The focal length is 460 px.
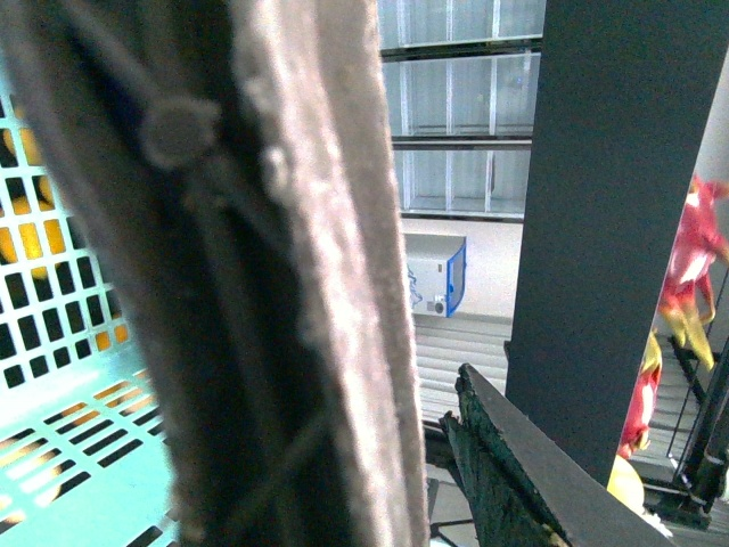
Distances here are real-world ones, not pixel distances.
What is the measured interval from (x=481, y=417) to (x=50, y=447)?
0.271 m

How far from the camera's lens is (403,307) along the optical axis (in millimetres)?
82

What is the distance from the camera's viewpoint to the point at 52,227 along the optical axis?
0.880 feet

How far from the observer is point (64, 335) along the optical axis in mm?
282

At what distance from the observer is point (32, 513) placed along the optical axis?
0.217 metres

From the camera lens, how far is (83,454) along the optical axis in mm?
251

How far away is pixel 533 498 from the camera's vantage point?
0.066m

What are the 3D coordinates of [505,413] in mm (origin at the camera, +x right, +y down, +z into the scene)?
(25, 24, 80)

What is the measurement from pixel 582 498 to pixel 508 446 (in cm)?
1.3

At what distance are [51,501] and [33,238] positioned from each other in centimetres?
14.3

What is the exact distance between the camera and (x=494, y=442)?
0.255ft

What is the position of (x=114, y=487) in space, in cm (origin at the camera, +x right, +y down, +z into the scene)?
(-12.9, 10.7, 23.3)

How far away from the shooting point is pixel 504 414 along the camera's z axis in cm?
8.0

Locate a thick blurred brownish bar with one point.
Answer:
(308, 275)
